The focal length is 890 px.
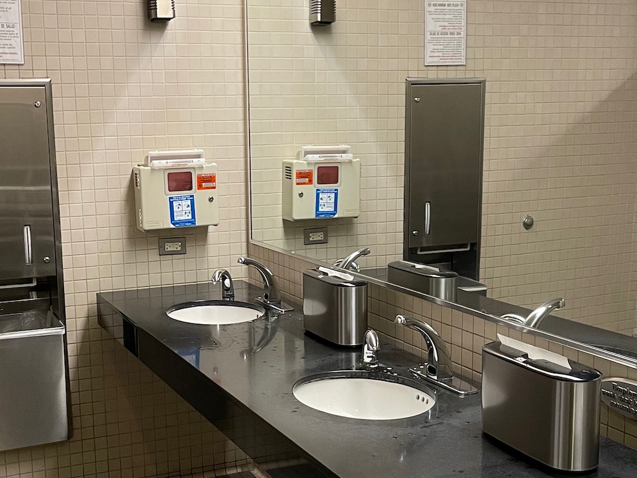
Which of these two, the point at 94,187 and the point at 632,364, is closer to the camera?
the point at 632,364

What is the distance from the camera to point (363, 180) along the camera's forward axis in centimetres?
291

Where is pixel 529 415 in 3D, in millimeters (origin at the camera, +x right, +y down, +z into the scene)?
(411, 344, 1746)

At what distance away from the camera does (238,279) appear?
362 centimetres

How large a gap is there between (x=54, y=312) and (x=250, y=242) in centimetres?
82

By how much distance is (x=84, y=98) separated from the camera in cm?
323

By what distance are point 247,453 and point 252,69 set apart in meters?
1.75

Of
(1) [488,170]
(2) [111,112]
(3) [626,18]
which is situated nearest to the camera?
(3) [626,18]

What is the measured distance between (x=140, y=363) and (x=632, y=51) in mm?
2322

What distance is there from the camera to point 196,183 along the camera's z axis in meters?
3.36

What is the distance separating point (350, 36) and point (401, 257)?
762 mm

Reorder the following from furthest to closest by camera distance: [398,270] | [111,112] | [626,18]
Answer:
[111,112] > [398,270] > [626,18]

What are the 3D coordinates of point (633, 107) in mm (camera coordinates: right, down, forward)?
(605, -251, 1756)

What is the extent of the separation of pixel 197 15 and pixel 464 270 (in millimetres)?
1630

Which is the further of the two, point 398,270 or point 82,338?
point 82,338

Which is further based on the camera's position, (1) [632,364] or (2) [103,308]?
(2) [103,308]

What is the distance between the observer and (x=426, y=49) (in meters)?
2.45

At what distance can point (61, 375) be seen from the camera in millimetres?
3119

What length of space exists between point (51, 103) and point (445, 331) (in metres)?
1.66

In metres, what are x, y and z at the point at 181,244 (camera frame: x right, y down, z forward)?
(-0.54, 0.02, 3.49)

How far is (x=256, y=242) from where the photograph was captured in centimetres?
355

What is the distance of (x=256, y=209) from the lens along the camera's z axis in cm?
354

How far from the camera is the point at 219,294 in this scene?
340cm
